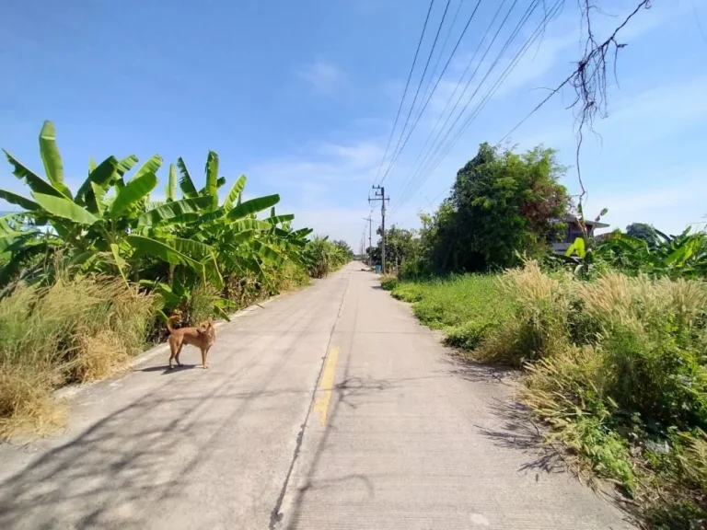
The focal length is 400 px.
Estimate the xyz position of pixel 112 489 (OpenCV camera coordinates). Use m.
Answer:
(-1.67, 1.57, 2.80)

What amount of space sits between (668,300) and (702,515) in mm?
2526

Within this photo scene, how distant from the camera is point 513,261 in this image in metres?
22.4

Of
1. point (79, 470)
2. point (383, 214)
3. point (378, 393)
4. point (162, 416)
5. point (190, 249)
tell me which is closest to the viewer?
point (79, 470)

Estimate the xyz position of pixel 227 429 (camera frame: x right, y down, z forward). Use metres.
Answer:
(-1.20, 1.57, 3.84)

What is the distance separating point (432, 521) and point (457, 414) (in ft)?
6.37

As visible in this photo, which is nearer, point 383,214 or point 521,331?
point 521,331

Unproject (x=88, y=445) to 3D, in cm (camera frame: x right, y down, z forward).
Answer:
(-225, 154, 342)

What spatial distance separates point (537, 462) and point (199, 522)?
104 inches

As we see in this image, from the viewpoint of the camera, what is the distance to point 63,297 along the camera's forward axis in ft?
16.7

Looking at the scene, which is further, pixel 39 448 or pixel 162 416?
pixel 162 416

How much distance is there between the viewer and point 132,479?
2924 mm

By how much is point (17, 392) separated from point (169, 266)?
568cm

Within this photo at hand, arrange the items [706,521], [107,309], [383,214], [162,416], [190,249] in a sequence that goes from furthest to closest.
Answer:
1. [383,214]
2. [190,249]
3. [107,309]
4. [162,416]
5. [706,521]

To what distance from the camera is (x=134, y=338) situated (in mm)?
6574

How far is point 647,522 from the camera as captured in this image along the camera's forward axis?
2.62 m

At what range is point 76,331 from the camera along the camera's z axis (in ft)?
17.5

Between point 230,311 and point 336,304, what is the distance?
16.1ft

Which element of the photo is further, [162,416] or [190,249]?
[190,249]

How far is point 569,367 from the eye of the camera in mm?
4883

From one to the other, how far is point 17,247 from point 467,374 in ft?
25.3

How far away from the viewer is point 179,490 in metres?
2.81

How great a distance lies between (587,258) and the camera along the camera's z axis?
951 cm
